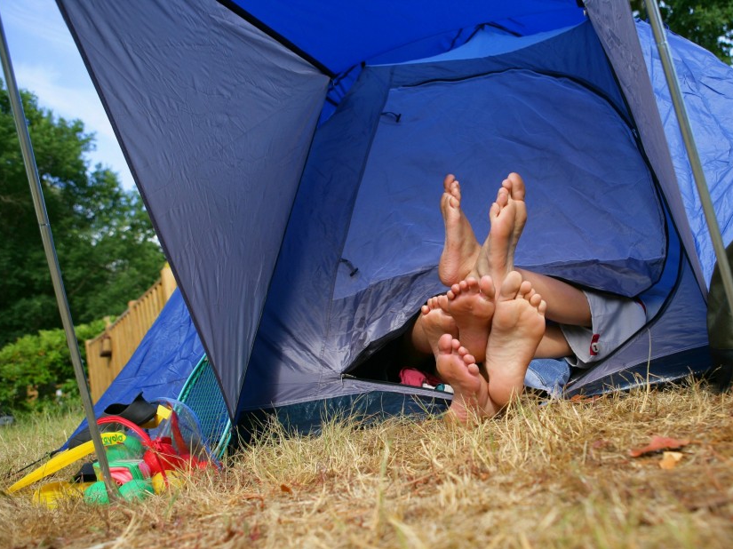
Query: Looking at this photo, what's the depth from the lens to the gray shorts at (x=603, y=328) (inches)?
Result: It's about 62.3 in away.
